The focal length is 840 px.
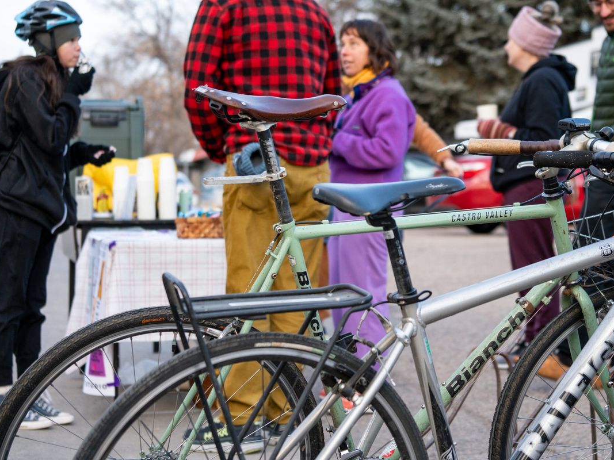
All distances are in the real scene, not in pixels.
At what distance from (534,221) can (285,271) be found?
184 centimetres

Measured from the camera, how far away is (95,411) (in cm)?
423

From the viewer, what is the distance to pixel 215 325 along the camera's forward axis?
2.45 metres

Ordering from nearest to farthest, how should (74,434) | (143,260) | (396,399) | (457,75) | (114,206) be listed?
(396,399), (74,434), (143,260), (114,206), (457,75)

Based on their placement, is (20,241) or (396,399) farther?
(20,241)

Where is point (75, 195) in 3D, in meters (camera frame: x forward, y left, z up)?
(5.70, 1.56, 0.23)

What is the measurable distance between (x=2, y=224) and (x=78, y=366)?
145cm

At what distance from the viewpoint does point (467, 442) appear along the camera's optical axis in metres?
3.82

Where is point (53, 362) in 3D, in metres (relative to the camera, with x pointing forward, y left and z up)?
(2.23, 0.67, -0.35)

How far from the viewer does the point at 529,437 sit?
8.04 feet

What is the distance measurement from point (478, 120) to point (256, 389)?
2.66 metres

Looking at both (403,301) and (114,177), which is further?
(114,177)

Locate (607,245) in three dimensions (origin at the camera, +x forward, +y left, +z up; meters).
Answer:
(2.55, -0.92, -0.05)

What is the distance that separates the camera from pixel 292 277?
3.63 m

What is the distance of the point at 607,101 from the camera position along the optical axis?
14.9 ft

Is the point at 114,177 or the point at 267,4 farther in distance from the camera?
the point at 114,177

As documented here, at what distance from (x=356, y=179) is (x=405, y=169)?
10.6 m

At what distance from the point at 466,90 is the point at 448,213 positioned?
25.9 m

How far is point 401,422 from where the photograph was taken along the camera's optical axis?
2.15 metres

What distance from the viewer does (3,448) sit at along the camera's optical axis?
7.34 feet

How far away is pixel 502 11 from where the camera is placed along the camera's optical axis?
27.3 metres

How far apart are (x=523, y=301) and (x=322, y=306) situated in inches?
35.0

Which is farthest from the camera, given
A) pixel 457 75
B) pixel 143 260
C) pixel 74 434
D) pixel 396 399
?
pixel 457 75
